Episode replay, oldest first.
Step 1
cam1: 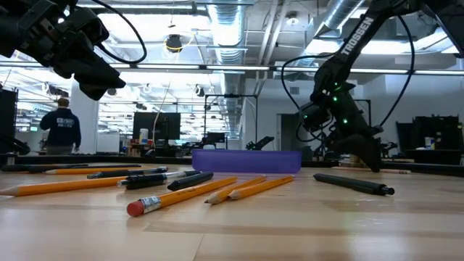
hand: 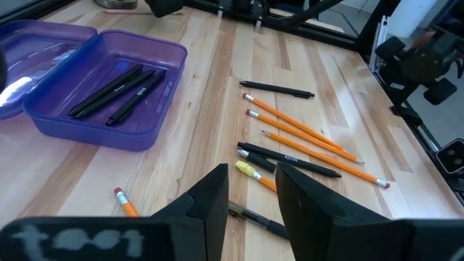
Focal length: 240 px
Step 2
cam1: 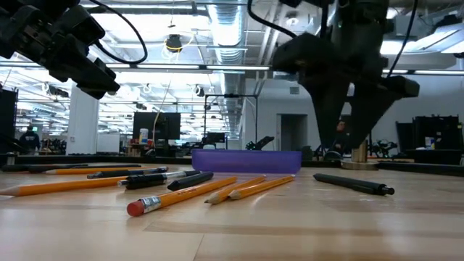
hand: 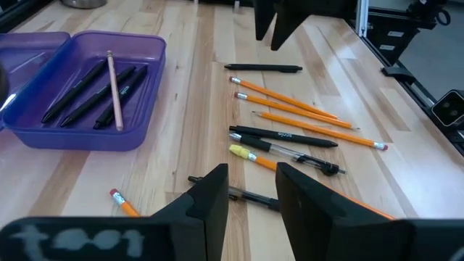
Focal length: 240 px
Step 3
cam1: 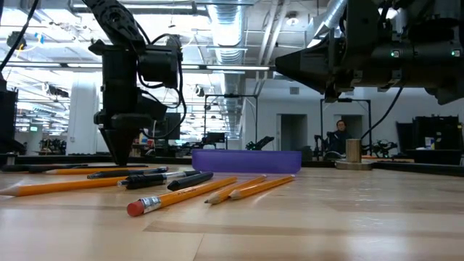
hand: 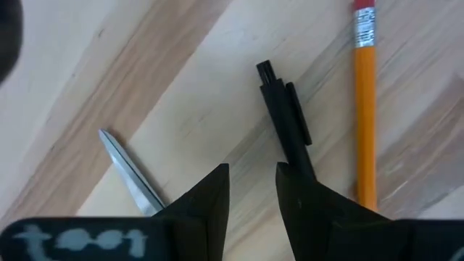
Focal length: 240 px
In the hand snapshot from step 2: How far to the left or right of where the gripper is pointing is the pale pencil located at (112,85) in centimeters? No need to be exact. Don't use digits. Left: eighteen centimetres.
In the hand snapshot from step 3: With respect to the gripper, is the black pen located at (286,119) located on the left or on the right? Right.
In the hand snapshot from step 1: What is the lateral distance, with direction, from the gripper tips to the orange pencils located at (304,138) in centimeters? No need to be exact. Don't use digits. Right: ten centimetres.
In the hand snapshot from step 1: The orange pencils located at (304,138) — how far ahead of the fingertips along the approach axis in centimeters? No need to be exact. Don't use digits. Twenty-three centimetres.
